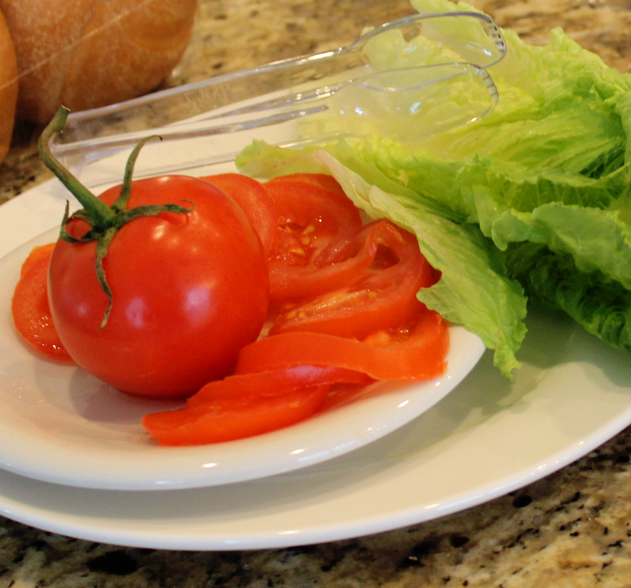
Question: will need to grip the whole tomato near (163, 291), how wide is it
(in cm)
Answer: About 6.9 centimeters across.

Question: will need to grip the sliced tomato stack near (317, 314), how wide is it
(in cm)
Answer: About 9.1 centimeters across.

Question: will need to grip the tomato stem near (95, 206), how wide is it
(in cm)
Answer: About 4.0 centimeters across.

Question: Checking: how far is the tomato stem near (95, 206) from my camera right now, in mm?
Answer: I'd say 293 millimeters.

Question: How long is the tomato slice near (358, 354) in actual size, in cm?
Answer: I'd say 6.4 centimeters.

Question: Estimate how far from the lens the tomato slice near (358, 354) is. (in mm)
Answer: The depth is 295 millimeters.

